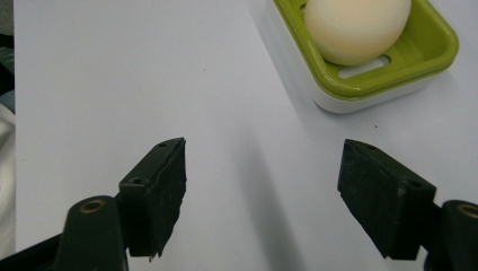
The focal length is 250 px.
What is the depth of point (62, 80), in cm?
21.2
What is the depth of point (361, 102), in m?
0.157
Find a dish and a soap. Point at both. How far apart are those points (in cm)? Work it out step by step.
Dish: pixel (361, 85), depth ≈ 14.6 cm
Soap: pixel (355, 26), depth ≈ 15.0 cm
Gap in the image plane ≈ 3.7 cm
Depth gap = 15.0 − 14.6 = 0.4 cm
Straight-line distance = √(gap in the image plane² + depth gap²) = √(3.7² + 0.4²) = 3.7 cm
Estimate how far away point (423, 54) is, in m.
0.169
